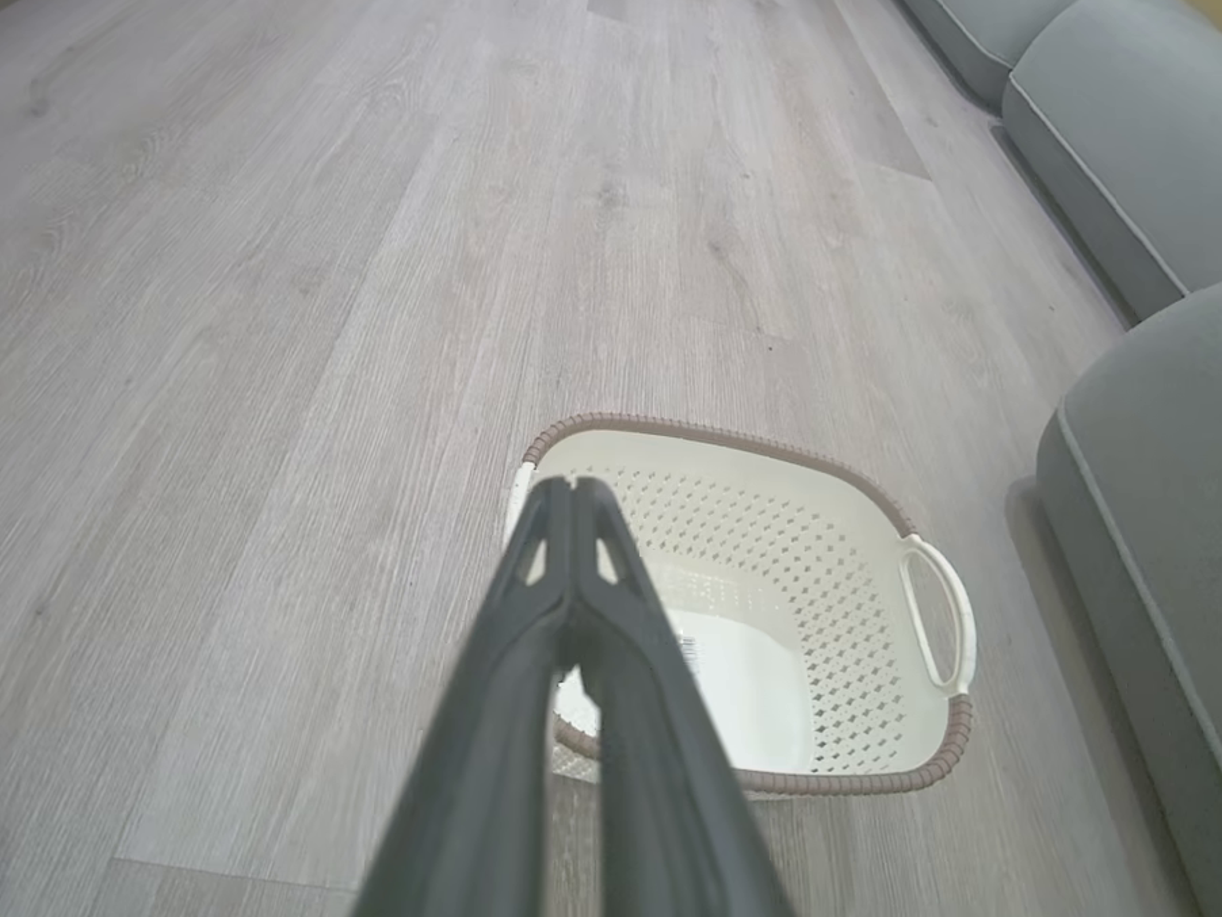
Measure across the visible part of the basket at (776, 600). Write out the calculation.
Physical size ≈ 30.2 cm
Opposite edges: (606, 414), (939, 778)
Size in the image = √((939 − 606)² + (778 − 414)²) = 493 px
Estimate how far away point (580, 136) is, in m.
1.072
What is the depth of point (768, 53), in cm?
157.6
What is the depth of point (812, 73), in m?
1.566
